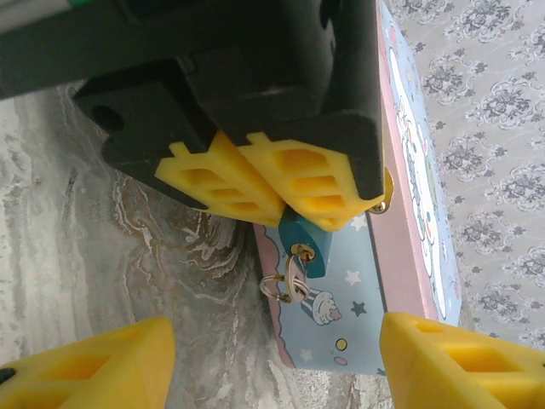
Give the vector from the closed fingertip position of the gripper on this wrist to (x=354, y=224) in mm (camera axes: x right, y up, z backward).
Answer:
(32, 27, -41)

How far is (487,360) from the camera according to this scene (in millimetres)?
70

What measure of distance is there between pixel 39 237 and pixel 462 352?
0.439 ft

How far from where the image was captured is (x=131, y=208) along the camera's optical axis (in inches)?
5.64

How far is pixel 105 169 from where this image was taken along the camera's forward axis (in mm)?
137

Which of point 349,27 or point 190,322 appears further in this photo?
point 190,322

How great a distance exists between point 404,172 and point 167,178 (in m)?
0.096

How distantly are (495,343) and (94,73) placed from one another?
3.61 inches

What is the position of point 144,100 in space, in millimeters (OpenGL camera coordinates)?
(-22, 18, -56)

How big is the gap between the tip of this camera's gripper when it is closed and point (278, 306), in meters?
0.072

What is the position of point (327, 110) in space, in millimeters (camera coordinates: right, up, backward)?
(8, 14, -50)

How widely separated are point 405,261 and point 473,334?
0.176 ft

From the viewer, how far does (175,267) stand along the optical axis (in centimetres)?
15.4

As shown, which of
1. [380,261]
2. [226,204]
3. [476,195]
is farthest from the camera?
[476,195]

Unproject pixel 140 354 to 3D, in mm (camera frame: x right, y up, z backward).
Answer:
(-30, -33, -73)

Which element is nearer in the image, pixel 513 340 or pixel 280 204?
pixel 280 204

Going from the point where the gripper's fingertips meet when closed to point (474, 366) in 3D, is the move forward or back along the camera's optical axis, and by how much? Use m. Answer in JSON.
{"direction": "back", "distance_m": 0.021}

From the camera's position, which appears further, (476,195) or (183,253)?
(476,195)

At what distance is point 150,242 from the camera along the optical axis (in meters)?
0.147

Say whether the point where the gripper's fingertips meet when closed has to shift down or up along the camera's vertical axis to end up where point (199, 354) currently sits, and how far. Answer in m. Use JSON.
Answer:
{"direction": "down", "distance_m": 0.035}

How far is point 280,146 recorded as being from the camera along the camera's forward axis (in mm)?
60

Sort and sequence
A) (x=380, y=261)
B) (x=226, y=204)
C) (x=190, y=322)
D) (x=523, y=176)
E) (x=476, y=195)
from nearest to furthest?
(x=226, y=204)
(x=380, y=261)
(x=190, y=322)
(x=523, y=176)
(x=476, y=195)

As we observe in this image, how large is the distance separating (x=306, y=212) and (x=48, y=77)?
0.215ft

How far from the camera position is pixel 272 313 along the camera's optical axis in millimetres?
167

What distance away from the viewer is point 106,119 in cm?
6.2

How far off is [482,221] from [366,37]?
1.711 feet

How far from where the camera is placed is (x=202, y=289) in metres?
0.163
